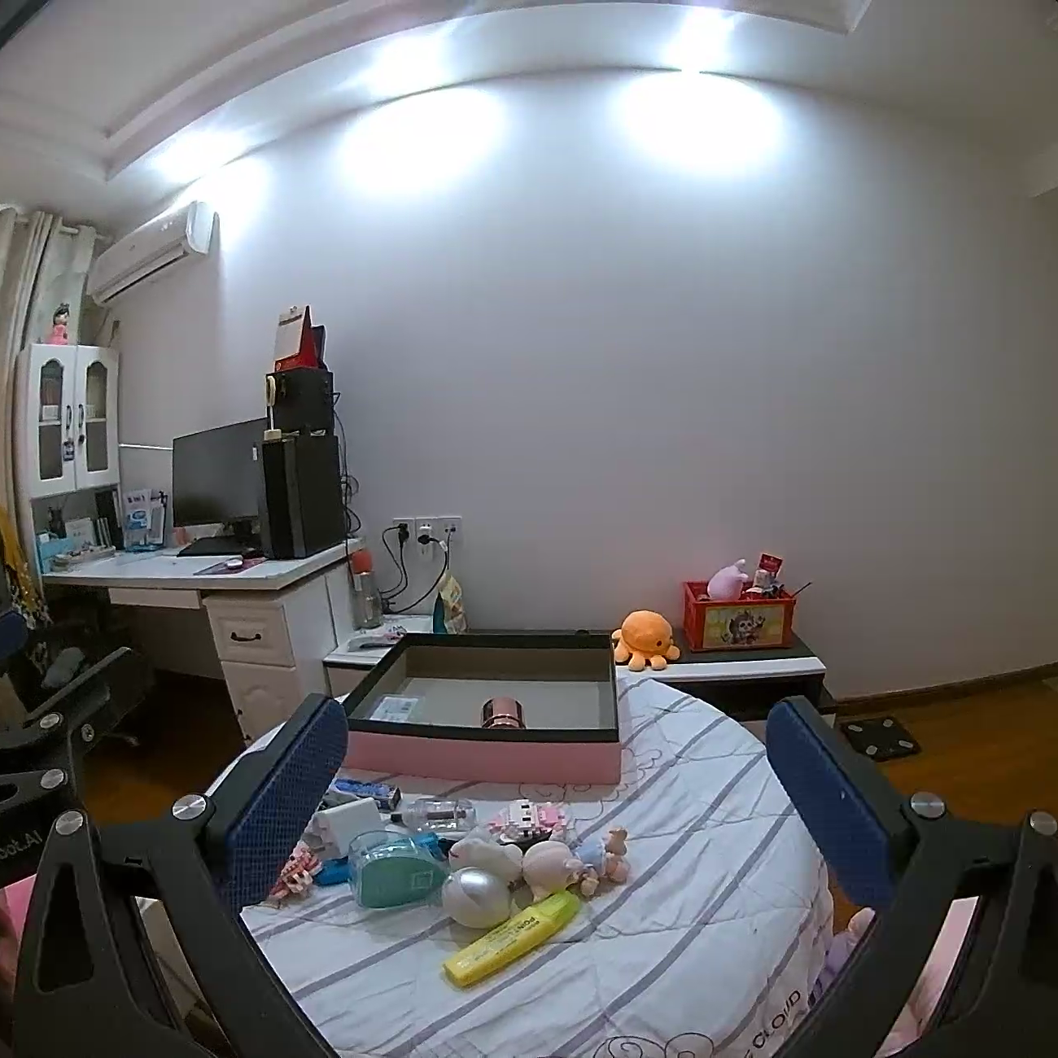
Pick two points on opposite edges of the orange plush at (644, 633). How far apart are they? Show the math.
True span ≈ 14.7 cm
Edge pixels: (643, 610), (647, 663)
Span in the image = √((647 - 643)² + (663 - 610)²) = 53 px
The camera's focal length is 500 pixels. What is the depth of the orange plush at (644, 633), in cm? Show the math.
Distance = focal length × true span / span in the image = 500 × 14.7 / 53 = 138.7 cm
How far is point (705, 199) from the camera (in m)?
1.33
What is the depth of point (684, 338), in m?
1.44
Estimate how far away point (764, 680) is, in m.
1.25
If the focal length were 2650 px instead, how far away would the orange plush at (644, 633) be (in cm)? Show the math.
Distance = focal length × true span / span in the image = 2650 × 14.7 / 53 = 735.0 cm
